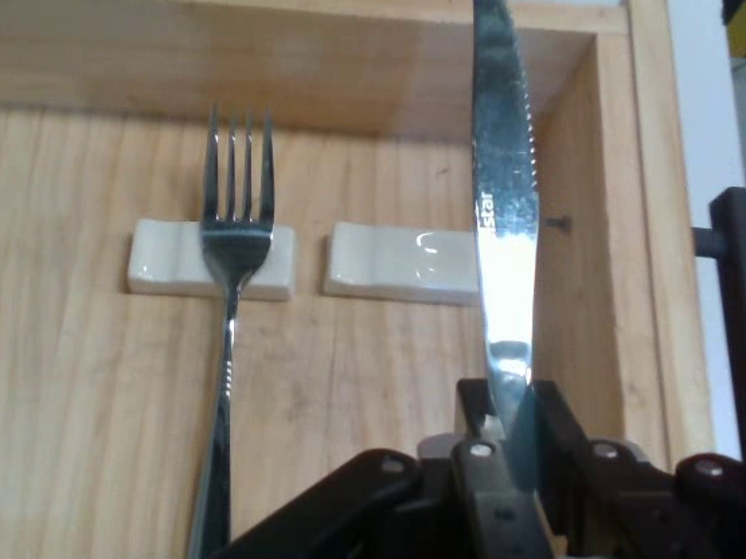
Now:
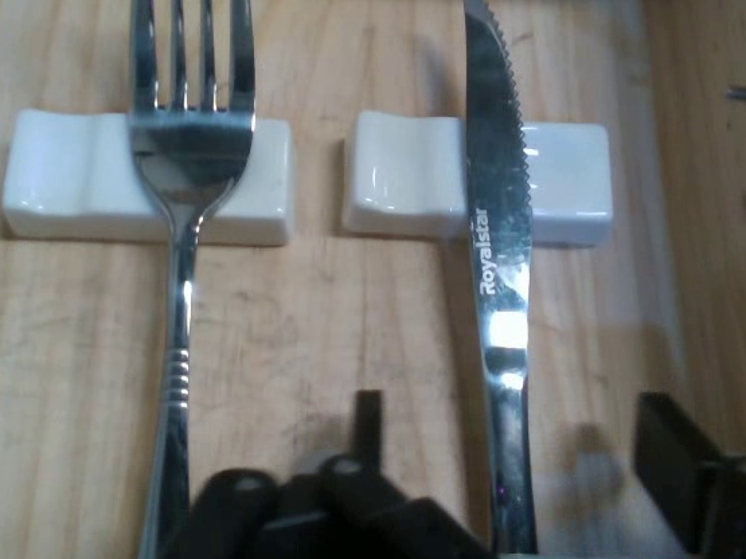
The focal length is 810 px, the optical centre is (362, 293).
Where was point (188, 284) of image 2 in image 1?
[232, 323]
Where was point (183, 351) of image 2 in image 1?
[228, 362]
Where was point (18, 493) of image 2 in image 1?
[133, 440]
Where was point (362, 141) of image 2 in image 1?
[336, 241]
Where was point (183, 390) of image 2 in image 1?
[228, 385]
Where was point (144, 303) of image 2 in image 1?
[205, 333]
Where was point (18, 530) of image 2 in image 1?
[133, 460]
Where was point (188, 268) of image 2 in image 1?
[233, 314]
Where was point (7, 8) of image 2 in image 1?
[125, 150]
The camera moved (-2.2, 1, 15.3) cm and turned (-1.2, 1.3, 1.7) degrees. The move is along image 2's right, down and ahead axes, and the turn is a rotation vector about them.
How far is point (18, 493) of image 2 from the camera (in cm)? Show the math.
Same point in image 1: (133, 440)
Lens distortion: small
With the camera's turn undone = (133, 440) rotated by (1.2, -1.3, -1.7) degrees = (118, 430)
Disparity in x = 118 - 18 = 100 px
Pixels from centre = 118 - 362 = -244 px
Depth = (focal length × move right - pixels from centre × move ahead) / disparity = (810 × (-2.2) - (-244) × 15.3) / 100 = (-1782 - (-3733.2)) / 100 = 1951.2 / 100 = 19.5 cm
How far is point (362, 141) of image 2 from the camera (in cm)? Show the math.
Same point in image 1: (336, 241)
Lens distortion: small
With the camera's turn undone = (336, 241) rotated by (1.2, -1.3, -1.7) degrees = (316, 225)
Disparity in y = 225 - 141 = 84 px
Pixels from centre = 225 - 293 = -68 px
Depth = (focal length × move down - pixels from centre × move ahead) / disparity = (810 × 1 - (-68) × 15.3) / 84 = (810 - (-1040.4)) / 84 = 1850.4 / 84 = 22.0 cm
